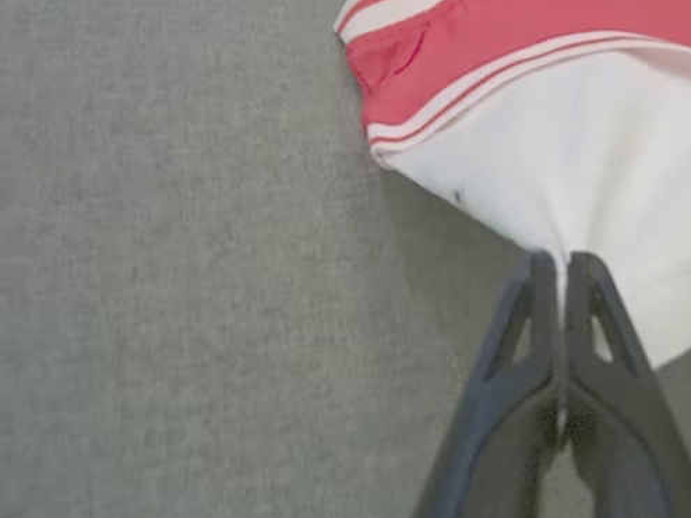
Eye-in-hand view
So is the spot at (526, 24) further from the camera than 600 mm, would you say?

No

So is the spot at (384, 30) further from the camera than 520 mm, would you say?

No

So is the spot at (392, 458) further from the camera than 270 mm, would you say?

No

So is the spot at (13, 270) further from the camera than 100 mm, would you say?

Yes

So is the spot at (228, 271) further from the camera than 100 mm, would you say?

Yes

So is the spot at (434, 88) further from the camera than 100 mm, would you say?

Yes

